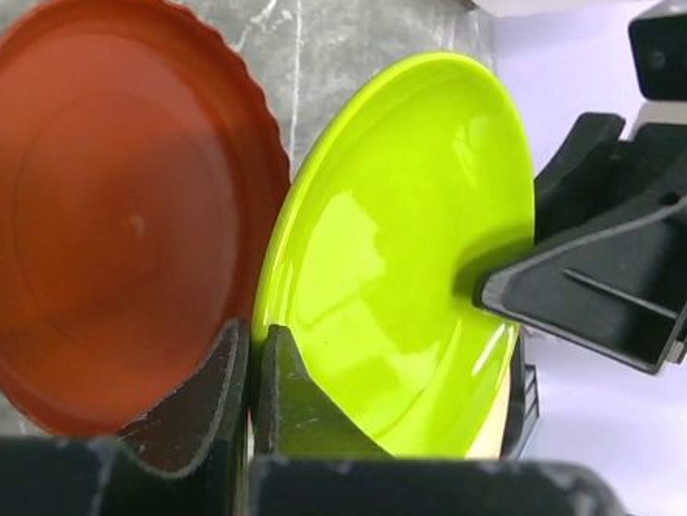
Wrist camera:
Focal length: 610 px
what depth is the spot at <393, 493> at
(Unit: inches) approx. 1.3 inches
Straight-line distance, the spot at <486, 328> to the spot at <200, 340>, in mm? approx. 124 millimetres
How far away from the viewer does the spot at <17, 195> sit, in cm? approx. 19.4 centimetres
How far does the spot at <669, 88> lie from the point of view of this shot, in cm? approx. 29.2 centimetres
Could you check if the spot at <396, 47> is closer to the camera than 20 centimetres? no
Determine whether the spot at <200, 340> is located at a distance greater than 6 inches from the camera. yes
